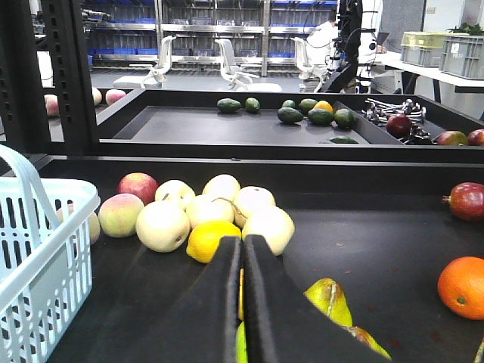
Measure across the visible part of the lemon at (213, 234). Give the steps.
Real span ≈ 7.9 cm
Opposite edges: (189, 255), (229, 222)
Apparent span = √((229 − 189)² + (255 − 222)²) = 52 px
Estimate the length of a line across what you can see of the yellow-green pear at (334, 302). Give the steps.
Real span ≈ 5.9 cm
Opposite edges: (315, 283), (352, 320)
Apparent span = √((352 − 315)² + (320 − 283)²) = 52 px
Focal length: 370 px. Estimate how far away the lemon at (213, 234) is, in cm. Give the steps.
Distance = focal length × real span / apparent span = 370 × 7.9 / 52 = 56.2 cm
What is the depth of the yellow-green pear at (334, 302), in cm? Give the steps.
Distance = focal length × real span / apparent span = 370 × 5.9 / 52 = 42.0 cm
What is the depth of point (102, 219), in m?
0.630
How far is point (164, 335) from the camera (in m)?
0.065
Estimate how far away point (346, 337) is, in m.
0.067
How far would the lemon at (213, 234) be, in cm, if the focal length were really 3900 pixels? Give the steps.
Distance = focal length × real span / apparent span = 3900 × 7.9 / 52 = 592.5 cm
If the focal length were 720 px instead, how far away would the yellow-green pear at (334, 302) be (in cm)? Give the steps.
Distance = focal length × real span / apparent span = 720 × 5.9 / 52 = 81.7 cm
